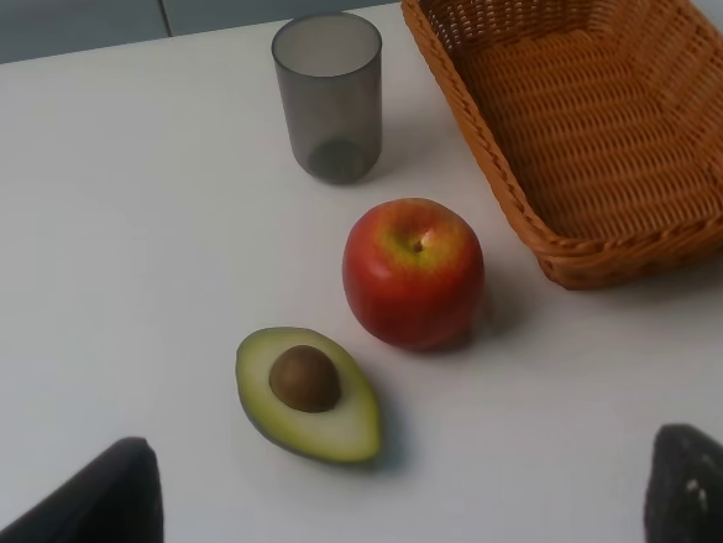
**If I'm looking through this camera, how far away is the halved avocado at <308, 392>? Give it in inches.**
Depth: 14.2 inches.

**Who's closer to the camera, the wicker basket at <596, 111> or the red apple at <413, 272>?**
It's the red apple.

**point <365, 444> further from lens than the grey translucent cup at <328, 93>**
no

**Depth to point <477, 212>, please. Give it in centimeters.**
The depth is 49.1 centimeters.

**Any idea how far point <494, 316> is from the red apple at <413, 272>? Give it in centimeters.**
Estimated: 8.5 centimeters.

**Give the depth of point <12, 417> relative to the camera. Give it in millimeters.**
408 millimeters, roughly.

